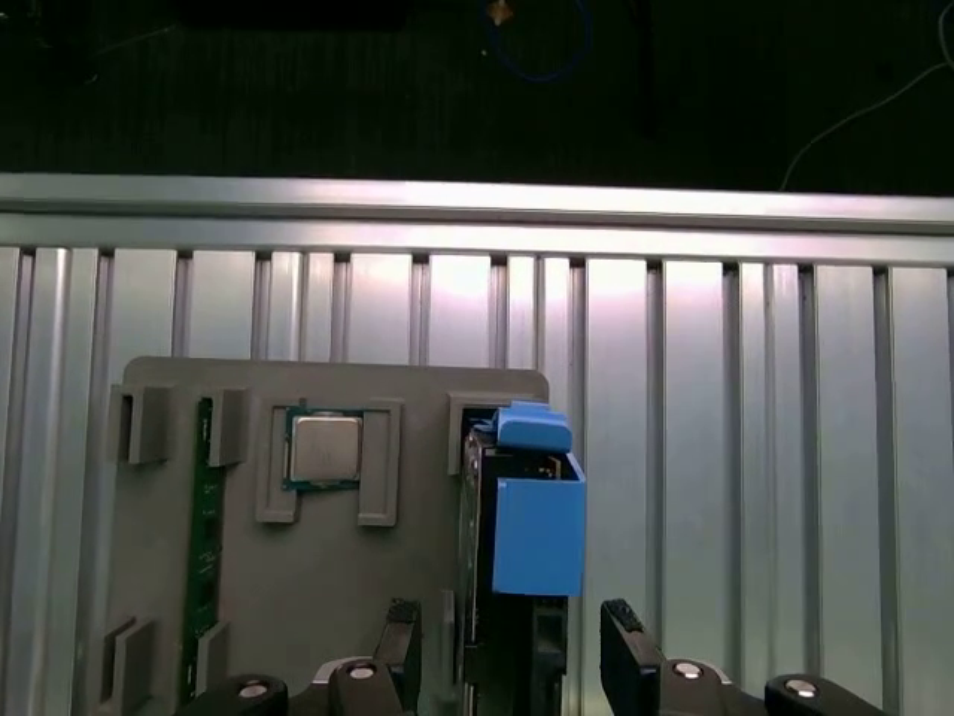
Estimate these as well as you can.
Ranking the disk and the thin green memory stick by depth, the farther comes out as the thin green memory stick.
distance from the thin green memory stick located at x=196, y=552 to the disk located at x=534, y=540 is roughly 18.9 centimeters
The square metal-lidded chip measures 3.1 centimeters across.
